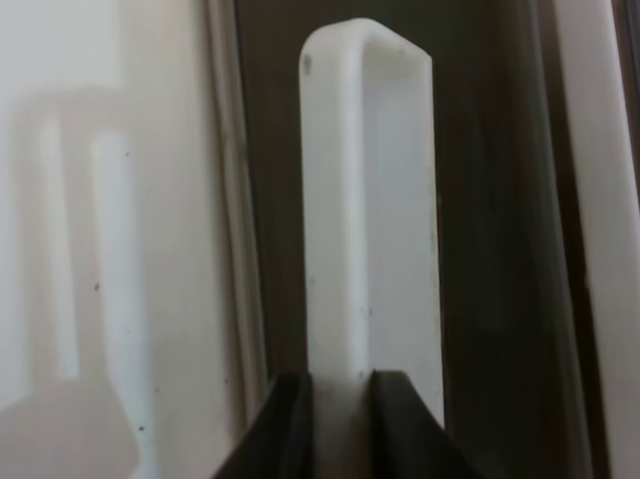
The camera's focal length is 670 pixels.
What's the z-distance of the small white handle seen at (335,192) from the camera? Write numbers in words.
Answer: Eleven centimetres
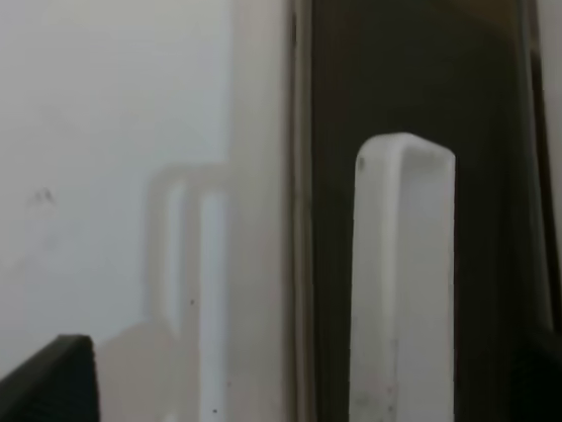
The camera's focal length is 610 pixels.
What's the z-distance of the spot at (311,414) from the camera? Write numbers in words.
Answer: Twenty-two centimetres
